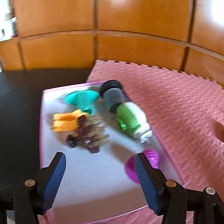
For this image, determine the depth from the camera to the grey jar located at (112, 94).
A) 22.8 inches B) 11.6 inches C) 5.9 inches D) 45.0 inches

B)

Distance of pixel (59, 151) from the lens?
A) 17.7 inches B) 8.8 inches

B)

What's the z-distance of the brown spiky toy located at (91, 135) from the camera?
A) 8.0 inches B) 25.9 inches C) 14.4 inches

A)

